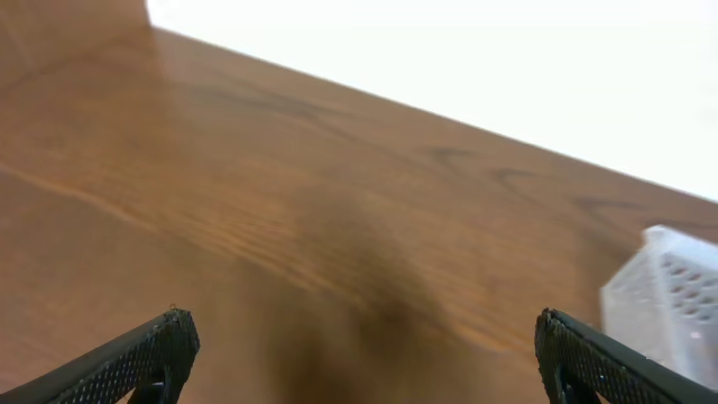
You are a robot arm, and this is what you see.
* **axial distance tip to the white perforated container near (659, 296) (centimeters):** 14.2
* **side shift to align with the white perforated container (centimeters; count right as positive):** 22.4
